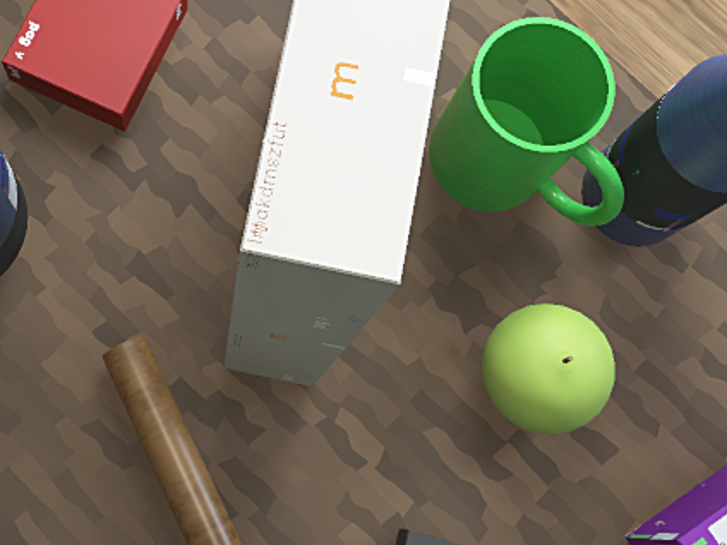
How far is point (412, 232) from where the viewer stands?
66.8cm

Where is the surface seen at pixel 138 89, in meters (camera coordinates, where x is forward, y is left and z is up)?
(0.641, 0.123, 0.100)

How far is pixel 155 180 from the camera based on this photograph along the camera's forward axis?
2.149 feet

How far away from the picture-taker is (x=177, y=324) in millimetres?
641

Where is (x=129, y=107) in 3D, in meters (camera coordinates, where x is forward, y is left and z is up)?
(0.639, 0.128, 0.090)

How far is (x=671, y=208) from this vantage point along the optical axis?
0.607 meters

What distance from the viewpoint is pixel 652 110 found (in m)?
0.588

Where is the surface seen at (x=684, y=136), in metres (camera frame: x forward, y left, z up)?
(0.548, -0.143, 0.061)

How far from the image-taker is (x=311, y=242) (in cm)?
35.6

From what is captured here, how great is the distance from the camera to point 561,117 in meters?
0.648

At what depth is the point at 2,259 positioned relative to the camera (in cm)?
61.4

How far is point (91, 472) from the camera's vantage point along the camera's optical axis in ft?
2.034
